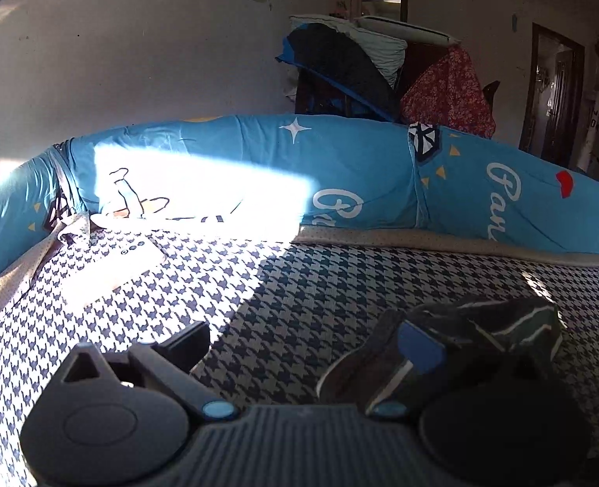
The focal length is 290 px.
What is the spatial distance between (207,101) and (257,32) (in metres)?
0.48

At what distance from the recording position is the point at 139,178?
465 millimetres

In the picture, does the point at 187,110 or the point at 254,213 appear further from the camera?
the point at 187,110

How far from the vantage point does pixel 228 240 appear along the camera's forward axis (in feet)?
1.44

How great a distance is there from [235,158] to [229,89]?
850 mm

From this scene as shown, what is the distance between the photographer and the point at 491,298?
331 millimetres

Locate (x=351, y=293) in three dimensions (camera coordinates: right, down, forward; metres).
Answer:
(0.062, 0.060, 0.346)

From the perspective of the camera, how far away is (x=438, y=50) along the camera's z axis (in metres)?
0.93

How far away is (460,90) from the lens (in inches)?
38.21

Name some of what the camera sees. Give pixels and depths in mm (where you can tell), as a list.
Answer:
- doorway (555, 99)
- sheet (258, 298): 340 mm
- red floral cloth (449, 91): 994 mm
- rolled blue printed quilt (356, 173): 432 mm
- white remote (118, 267): 361 mm

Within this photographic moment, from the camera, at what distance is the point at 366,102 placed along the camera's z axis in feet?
3.73

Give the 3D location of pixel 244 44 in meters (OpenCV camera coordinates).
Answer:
(-0.246, -0.890, 1.061)

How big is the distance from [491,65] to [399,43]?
2898 millimetres

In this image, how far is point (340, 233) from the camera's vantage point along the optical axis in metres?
0.44

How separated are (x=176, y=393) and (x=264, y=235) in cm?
37.7

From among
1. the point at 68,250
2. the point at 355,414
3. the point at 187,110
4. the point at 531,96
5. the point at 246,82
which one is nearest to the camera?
the point at 355,414

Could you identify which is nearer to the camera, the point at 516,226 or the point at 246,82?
the point at 516,226

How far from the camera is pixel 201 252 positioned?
40.8 centimetres
